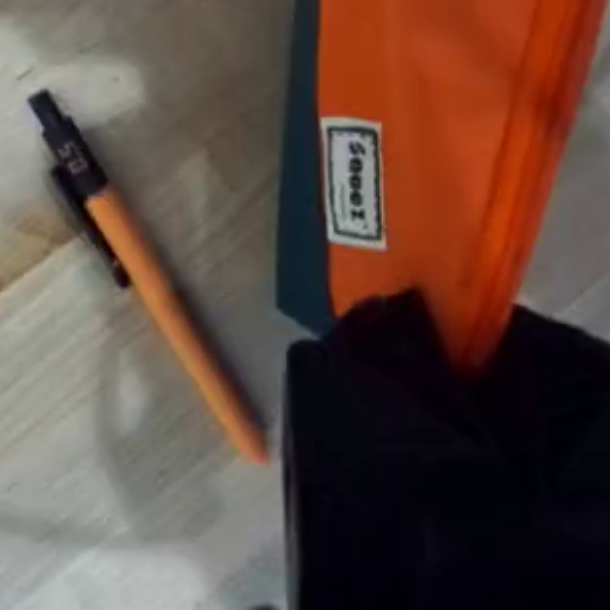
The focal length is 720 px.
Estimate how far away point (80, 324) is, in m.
0.236
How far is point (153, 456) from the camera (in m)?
0.254
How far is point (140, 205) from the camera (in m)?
0.232
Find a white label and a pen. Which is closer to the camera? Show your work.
White label: at (350, 136), depth: about 19.2 cm
Pen: at (90, 199), depth: about 21.9 cm
Compare the depths: 19.2 < 21.9
Closer: white label
